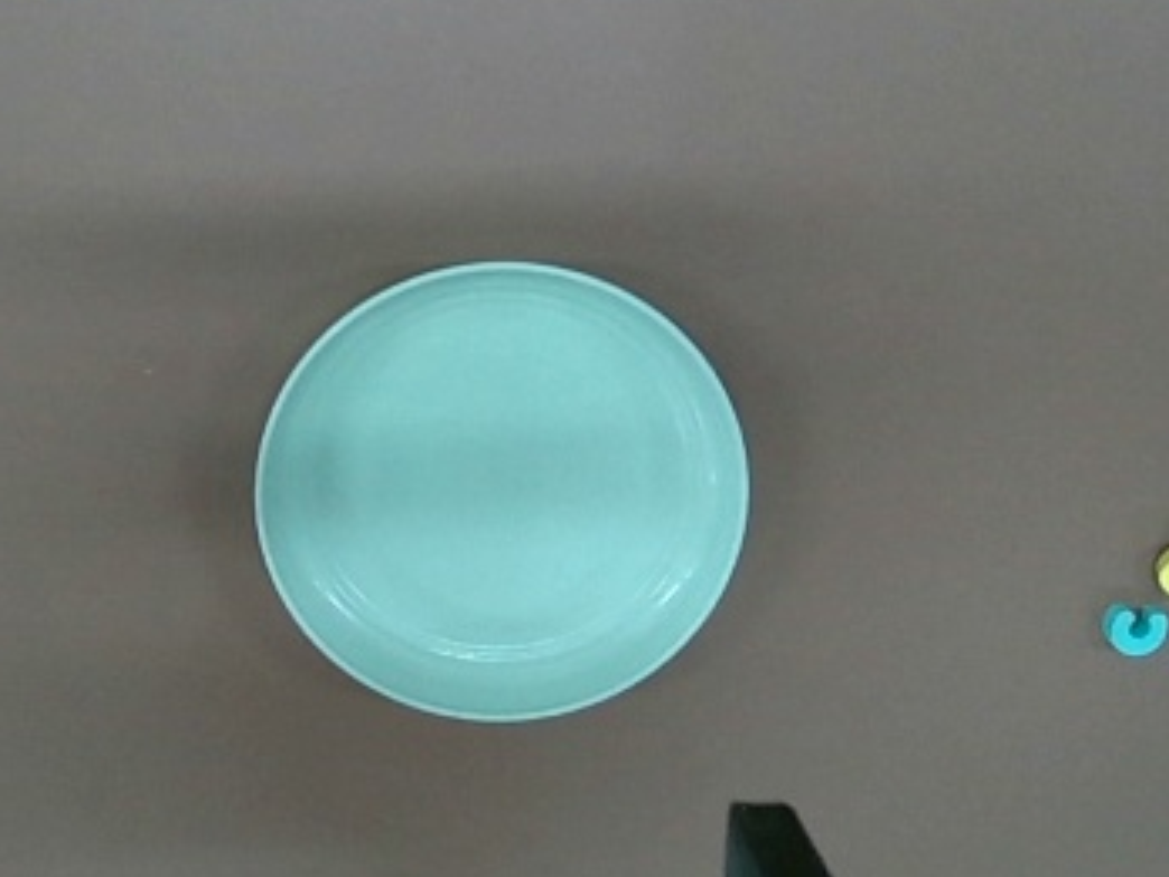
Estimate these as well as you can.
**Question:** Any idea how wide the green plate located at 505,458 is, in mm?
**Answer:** about 197 millimetres

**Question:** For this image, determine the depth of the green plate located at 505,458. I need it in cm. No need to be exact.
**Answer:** about 54 centimetres

